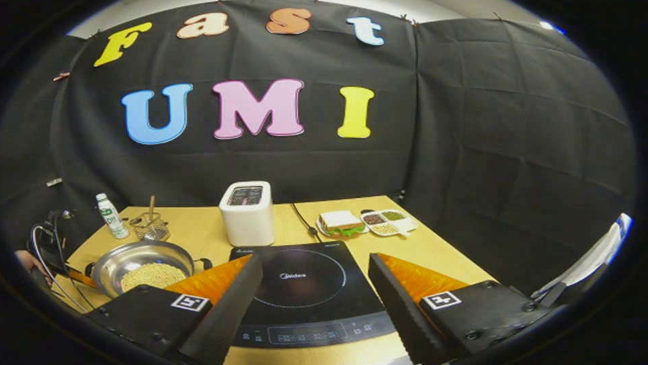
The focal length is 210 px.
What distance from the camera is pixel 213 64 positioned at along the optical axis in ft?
2.176

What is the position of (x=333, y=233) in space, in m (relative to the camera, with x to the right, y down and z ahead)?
(0.027, 0.159, 0.551)

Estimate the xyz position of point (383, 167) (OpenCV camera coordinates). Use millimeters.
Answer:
(313, -92, 1059)

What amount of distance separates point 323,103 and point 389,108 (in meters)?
0.352

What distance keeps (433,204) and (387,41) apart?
1.060 m

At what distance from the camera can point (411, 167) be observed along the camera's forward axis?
1.096m

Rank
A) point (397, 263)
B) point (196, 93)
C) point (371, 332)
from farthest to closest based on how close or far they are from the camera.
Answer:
point (196, 93)
point (371, 332)
point (397, 263)

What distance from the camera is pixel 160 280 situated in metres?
0.278

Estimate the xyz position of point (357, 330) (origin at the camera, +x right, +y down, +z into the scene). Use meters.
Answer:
(0.054, 0.248, 0.221)

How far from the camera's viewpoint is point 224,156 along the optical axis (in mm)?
832

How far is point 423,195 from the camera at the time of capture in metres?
1.048

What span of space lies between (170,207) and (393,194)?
1.229m

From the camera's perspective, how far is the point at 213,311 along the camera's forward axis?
0.202 ft

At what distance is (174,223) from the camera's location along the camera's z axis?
2.044 feet

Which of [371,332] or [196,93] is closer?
[371,332]

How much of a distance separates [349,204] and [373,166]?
0.346 m

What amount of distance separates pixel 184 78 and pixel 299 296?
100.0 centimetres

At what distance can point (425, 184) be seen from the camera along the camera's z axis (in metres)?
1.036

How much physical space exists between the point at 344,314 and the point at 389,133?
0.957 m

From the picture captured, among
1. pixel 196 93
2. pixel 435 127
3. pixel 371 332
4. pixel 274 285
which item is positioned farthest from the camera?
pixel 435 127

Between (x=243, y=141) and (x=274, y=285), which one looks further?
(x=243, y=141)

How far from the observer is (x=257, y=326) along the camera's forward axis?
0.726 feet

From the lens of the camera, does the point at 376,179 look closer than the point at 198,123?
No
